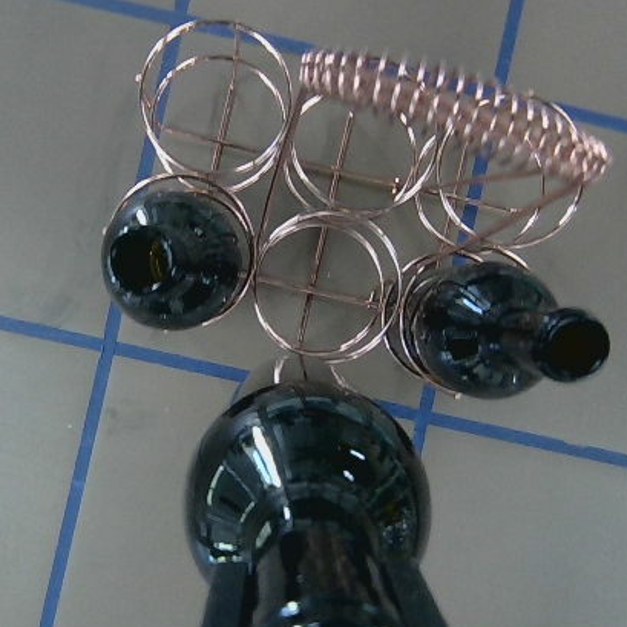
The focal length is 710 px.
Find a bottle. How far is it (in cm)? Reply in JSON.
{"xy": [491, 333], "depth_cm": 32.0}
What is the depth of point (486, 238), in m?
0.514
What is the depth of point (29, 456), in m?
0.521
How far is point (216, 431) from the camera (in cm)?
21.5
